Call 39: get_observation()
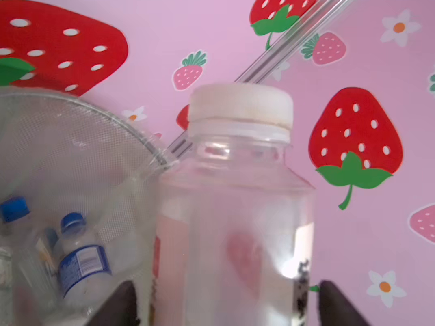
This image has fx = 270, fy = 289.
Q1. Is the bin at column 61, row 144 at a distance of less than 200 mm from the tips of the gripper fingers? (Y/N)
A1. N

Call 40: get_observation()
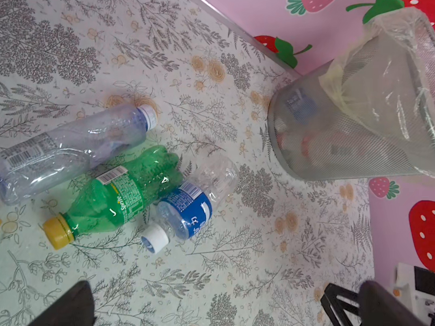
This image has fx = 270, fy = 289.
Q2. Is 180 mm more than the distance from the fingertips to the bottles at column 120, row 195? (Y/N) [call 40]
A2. N

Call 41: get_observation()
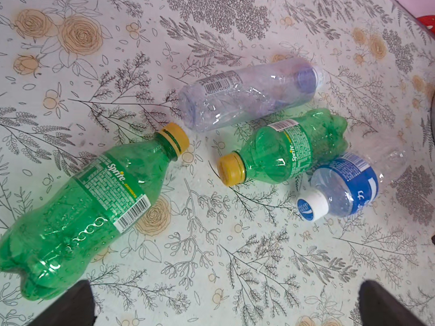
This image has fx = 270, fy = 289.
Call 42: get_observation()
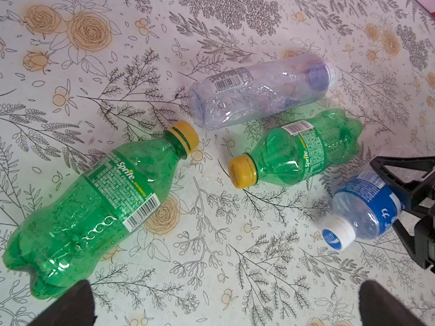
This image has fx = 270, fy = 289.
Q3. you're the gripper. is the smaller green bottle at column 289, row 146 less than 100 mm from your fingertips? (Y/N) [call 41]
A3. N

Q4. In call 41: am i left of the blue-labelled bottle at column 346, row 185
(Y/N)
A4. Y

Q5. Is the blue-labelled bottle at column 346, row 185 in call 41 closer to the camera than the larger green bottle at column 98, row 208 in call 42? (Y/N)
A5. N

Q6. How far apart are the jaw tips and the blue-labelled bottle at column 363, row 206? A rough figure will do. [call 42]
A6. ~246 mm

